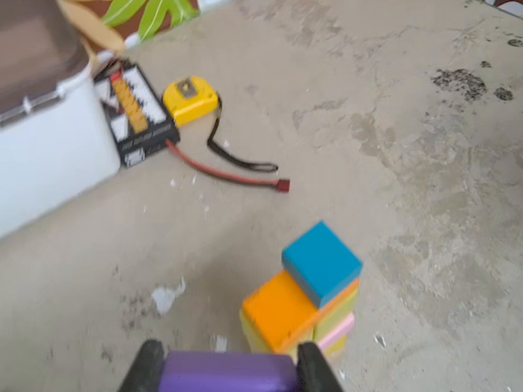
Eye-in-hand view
**Is the width of the teal cube near column 323, row 263 larger than 0.6 inches? Return a boolean.**
True

**Express, in the camera's frame, the shift needed to bring the teal cube near column 323, row 263 to the location of the orange cube near column 278, row 309: left/right, up/down, forward/back. Use inches.**
0.9 inches left, 0.9 inches down, 0.1 inches forward.

